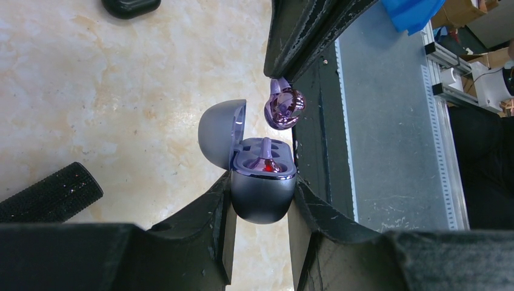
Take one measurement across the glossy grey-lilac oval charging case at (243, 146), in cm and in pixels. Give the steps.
True size ≈ 5.4 cm
Edge pixels: (219, 103), (283, 216)
Apparent size = √((283 − 219)² + (216 − 103)²) = 130 px
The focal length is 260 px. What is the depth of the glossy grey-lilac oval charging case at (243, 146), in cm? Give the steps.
Distance = focal length × true size / apparent size = 260 × 5.4 / 130 = 10.8 cm
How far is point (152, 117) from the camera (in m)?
0.294
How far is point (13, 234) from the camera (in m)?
0.034
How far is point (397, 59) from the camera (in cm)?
64.4
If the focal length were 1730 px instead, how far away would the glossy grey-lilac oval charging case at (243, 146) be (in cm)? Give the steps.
Distance = focal length × true size / apparent size = 1730 × 5.4 / 130 = 71.9 cm
